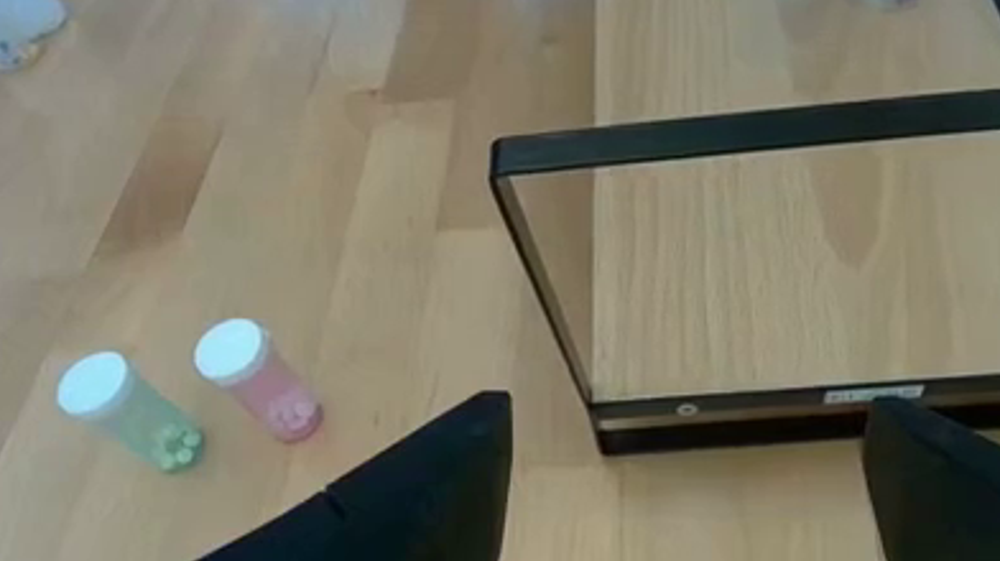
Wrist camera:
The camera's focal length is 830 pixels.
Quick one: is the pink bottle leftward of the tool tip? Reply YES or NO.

YES

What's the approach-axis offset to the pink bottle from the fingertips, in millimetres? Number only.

186

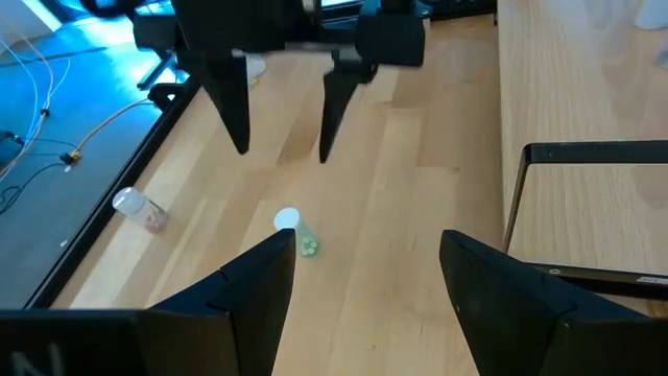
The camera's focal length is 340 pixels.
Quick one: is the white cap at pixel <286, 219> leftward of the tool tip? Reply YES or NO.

YES

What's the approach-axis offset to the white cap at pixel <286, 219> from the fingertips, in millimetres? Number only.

198

